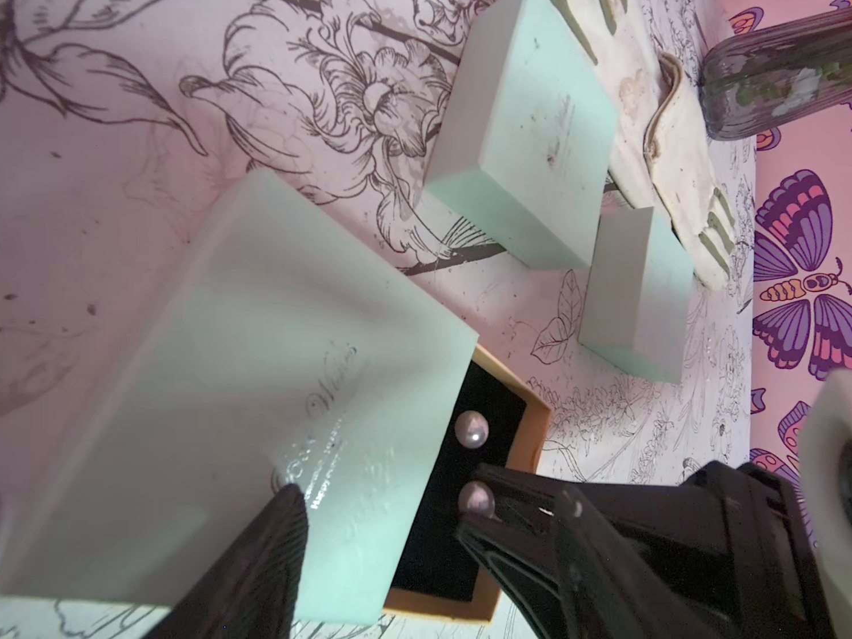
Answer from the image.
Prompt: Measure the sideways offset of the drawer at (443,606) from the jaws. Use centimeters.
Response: right: 0.5 cm

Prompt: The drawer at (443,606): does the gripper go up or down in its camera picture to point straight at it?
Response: down

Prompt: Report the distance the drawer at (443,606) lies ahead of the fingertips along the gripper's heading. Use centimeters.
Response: 1.8 cm

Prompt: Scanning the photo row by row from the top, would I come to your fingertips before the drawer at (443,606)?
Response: yes

